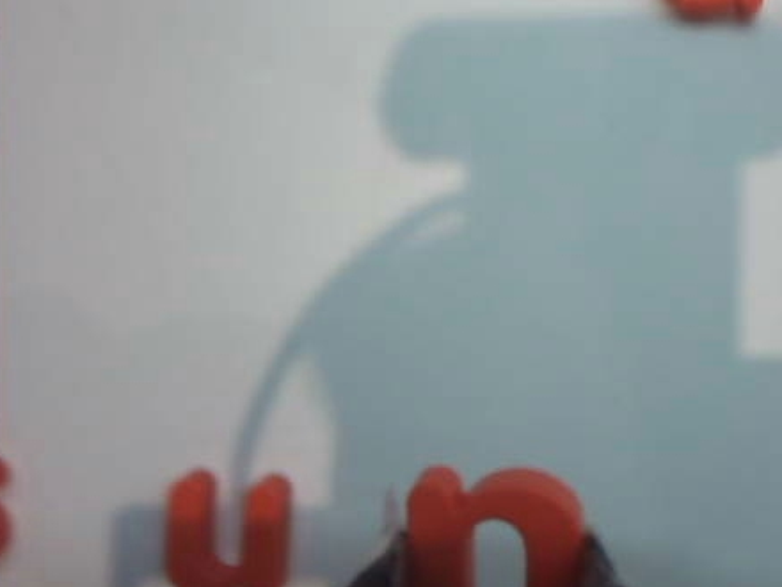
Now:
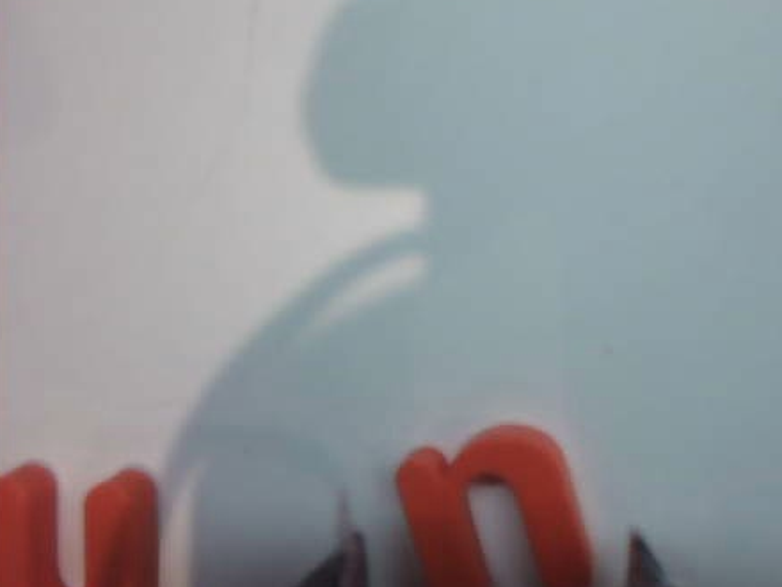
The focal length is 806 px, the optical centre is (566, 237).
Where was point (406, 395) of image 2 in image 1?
[472, 428]
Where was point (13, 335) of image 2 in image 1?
[192, 378]
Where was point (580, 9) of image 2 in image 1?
[603, 167]
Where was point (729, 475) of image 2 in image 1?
[695, 489]
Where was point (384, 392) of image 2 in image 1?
[458, 425]
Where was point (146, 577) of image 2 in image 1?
[284, 552]
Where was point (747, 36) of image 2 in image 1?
[715, 190]
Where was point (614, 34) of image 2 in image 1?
[625, 185]
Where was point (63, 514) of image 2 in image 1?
[223, 507]
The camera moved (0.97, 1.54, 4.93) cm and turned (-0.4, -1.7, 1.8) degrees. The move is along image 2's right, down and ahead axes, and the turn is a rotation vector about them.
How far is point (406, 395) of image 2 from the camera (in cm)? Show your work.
In image 1: (472, 428)
Lens distortion: small
Corrected for the turn = (472, 428) rotated by (0.4, 1.7, -1.8) degrees = (502, 424)
Parallax in x = 502 - 406 = 96 px
Pixels from centre = 502 - 566 = -64 px
Depth = (focal length * move right - pixels from centre * move ahead) / parallax = (806 * 0.97 - (-64) * 4.93) / 96 = (781.82 - (-315.52)) / 96 = 1097.34 / 96 = 11.4 cm
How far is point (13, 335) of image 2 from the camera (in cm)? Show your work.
In image 1: (192, 378)
Lens distortion: small
Corrected for the turn = (192, 378) rotated by (0.4, 1.7, -1.8) degrees = (226, 382)
Parallax in x = 226 - 13 = 213 px
Pixels from centre = 226 - 566 = -340 px
Depth = (focal length * move right - pixels from centre * move ahead) / parallax = (806 * 0.97 - (-340) * 4.93) / 213 = (781.82 - (-1676.2)) / 213 = 2458.02 / 213 = 11.5 cm
